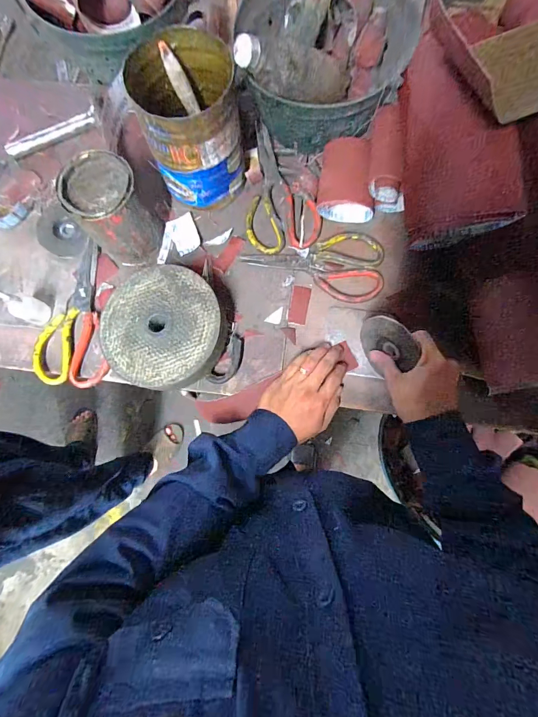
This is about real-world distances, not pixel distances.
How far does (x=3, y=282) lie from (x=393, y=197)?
59.6 cm

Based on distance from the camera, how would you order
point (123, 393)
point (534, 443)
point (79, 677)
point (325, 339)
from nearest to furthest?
point (79, 677) < point (325, 339) < point (534, 443) < point (123, 393)

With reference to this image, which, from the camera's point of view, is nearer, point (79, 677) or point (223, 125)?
point (79, 677)

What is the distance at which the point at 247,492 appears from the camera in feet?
1.297

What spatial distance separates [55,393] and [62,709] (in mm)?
1421

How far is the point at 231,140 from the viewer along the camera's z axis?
450 millimetres

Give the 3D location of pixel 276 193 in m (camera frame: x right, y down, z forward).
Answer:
(0.012, -0.256, 0.545)

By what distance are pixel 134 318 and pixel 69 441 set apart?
3.853 ft

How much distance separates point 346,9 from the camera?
0.497 m

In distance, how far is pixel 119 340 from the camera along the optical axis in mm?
468

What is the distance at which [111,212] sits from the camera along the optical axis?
1.394ft

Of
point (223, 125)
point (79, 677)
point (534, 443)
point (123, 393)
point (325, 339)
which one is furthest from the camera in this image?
point (123, 393)

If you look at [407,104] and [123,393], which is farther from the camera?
[123,393]

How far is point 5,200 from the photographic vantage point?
1.816 feet

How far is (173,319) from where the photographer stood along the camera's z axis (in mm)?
463

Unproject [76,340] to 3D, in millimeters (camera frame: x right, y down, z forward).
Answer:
(-281, -26, 511)

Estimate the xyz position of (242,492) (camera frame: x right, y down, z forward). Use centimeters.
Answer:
(-3.0, 15.1, 39.5)

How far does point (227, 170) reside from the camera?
0.483m

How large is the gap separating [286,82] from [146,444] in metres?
1.319

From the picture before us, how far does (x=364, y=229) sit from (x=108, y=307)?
15.47 inches

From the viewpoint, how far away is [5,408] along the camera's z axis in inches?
58.54

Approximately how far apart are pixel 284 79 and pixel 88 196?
0.282 metres

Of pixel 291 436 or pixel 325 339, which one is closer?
pixel 291 436
